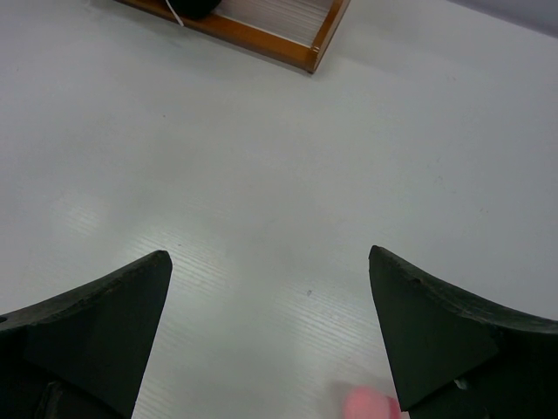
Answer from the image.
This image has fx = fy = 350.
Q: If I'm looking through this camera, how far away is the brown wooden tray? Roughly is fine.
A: I'd say 41 cm.
